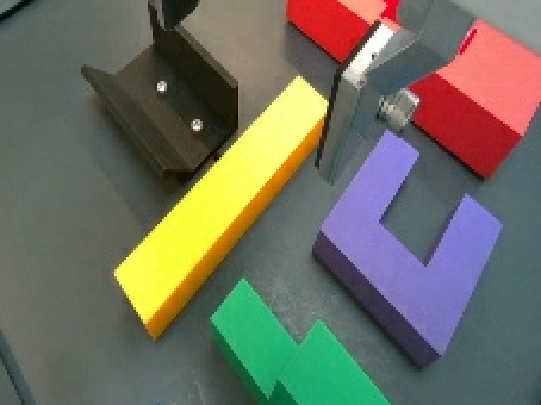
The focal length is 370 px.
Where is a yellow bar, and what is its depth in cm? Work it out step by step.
Position in the image: (177, 258)
Opposite edges: (200, 182), (249, 227)
Size in the image = √((249 - 200)² + (227 - 182)²) = 67 px
Actual size ≈ 4.9 cm
Depth = focal length × actual size / size in the image = 370 × 4.9 / 67 = 27.1 cm
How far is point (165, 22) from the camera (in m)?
0.175
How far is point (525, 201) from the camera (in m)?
0.321
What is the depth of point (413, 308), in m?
0.253
